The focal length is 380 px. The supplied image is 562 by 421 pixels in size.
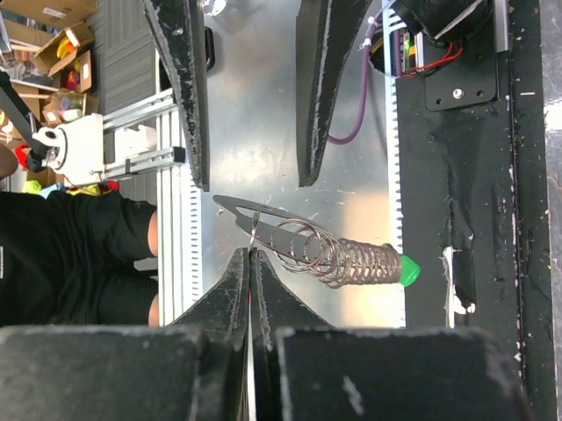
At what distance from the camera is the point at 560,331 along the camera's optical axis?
1.242ft

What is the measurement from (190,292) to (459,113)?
0.51 metres

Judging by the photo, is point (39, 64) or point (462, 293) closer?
point (462, 293)

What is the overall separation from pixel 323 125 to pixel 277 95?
0.47 m

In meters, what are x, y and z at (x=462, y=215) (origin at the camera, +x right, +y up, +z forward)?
(0.197, -0.005, 0.426)

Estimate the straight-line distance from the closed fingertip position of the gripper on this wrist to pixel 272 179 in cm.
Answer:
43.1

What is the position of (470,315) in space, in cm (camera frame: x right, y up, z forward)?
(20.3, -11.3, 42.1)

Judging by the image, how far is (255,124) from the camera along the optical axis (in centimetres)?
59.7

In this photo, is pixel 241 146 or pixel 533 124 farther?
pixel 241 146

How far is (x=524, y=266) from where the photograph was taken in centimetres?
39.8

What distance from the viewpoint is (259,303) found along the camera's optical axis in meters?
0.09

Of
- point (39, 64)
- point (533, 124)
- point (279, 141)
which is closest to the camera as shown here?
point (533, 124)

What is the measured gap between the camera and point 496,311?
0.41 metres

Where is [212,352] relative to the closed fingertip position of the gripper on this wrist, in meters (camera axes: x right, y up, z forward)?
(0.005, 0.002, -0.108)

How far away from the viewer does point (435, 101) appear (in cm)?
43.8

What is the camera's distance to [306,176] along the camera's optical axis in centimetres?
13.3

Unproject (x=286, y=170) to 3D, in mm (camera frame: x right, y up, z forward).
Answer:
(7, 59, 561)

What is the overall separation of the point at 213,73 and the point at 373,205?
0.37 meters

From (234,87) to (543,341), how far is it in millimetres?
531

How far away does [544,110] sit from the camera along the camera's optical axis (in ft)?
1.27

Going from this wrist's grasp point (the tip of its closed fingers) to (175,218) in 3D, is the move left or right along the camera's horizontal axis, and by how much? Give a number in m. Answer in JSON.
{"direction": "left", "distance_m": 0.190}

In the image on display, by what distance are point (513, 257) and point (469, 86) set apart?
18.6cm

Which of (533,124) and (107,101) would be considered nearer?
(533,124)

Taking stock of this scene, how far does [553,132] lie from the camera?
0.38 meters

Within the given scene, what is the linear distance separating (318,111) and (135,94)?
2309 mm

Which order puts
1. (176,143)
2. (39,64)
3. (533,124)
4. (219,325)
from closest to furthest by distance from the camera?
(219,325) → (533,124) → (176,143) → (39,64)

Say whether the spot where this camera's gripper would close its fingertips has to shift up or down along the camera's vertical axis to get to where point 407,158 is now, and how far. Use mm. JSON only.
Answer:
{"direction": "up", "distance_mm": 80}
